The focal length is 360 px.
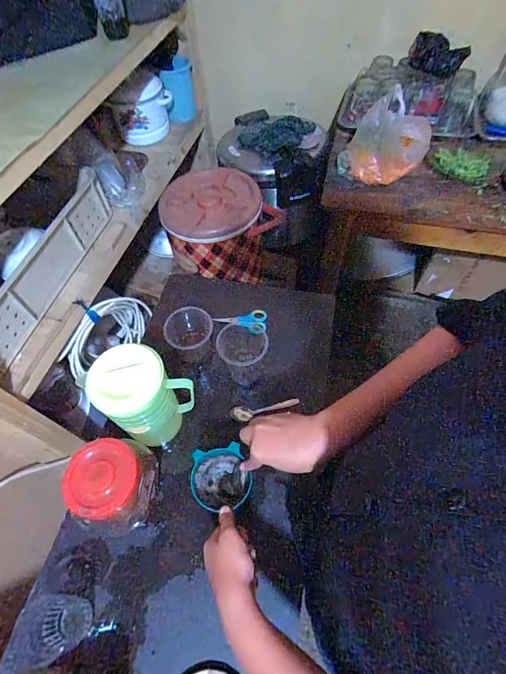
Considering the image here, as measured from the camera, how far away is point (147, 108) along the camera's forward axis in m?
1.17

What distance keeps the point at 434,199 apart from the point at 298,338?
56.1 centimetres

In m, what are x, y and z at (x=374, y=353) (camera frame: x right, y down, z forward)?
(0.396, 0.052, 1.225)

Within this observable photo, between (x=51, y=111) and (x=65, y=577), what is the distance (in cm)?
117.5

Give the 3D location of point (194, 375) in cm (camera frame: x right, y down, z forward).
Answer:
(-12.3, 7.6, 74.5)

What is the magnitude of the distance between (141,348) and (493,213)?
0.91 m

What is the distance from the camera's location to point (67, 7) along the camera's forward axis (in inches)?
33.40

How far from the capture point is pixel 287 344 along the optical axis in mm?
1227

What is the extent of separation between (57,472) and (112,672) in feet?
1.75

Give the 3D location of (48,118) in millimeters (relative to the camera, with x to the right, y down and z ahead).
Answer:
(-609, -650, 1022)

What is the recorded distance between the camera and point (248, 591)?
1.300ft

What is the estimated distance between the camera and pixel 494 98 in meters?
1.08

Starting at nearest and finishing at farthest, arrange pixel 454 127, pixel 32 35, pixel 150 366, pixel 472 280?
pixel 150 366, pixel 32 35, pixel 454 127, pixel 472 280

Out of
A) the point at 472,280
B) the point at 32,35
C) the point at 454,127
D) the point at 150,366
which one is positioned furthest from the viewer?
the point at 472,280

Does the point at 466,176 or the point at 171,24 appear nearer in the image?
the point at 466,176

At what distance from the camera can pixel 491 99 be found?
3.546 feet

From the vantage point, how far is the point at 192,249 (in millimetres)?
937

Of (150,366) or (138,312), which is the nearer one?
(150,366)

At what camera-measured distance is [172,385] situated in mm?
544

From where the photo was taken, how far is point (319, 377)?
1.22 metres

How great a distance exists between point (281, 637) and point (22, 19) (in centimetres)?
132.8

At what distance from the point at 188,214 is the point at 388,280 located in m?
0.90

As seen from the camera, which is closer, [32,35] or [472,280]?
[32,35]
